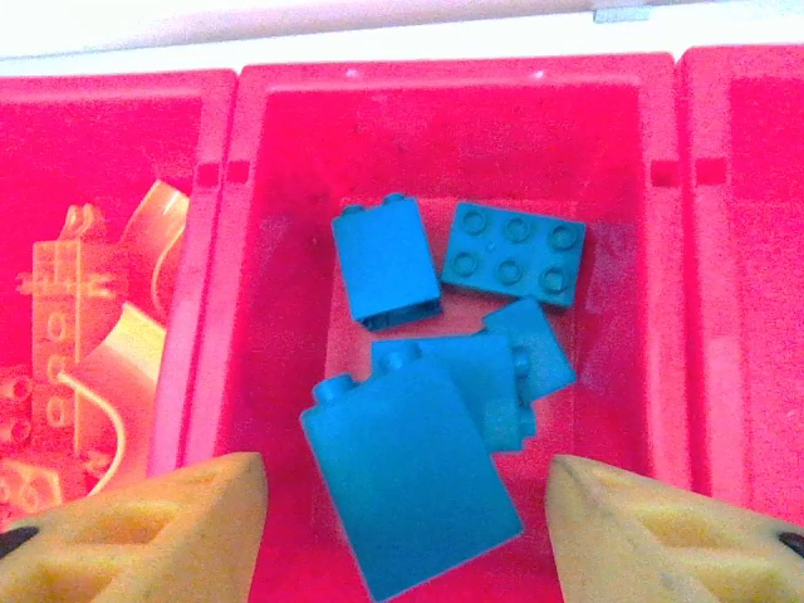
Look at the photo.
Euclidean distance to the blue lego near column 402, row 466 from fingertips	0.2 cm.
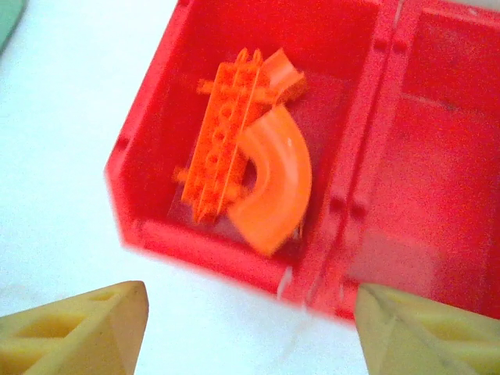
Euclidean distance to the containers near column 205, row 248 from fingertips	8.8 cm.
